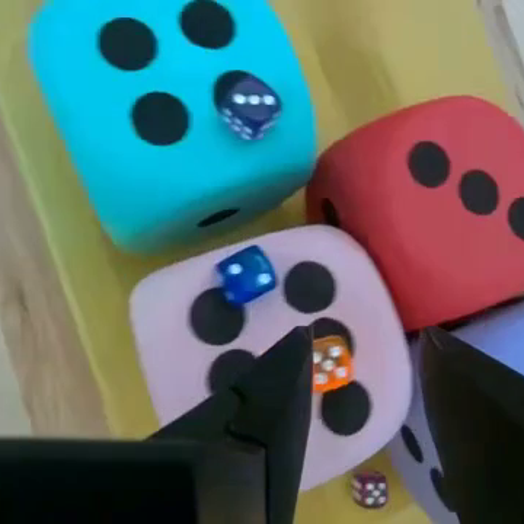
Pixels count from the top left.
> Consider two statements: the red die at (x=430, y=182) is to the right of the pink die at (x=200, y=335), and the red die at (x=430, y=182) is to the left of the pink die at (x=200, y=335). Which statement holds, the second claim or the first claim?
the first claim
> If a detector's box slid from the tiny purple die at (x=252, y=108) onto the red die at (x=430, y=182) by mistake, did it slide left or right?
right
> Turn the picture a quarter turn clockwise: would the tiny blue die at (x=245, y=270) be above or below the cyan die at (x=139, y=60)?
below
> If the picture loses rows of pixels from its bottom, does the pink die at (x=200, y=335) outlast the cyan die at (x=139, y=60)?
no
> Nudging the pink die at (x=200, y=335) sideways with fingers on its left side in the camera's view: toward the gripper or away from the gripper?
toward the gripper
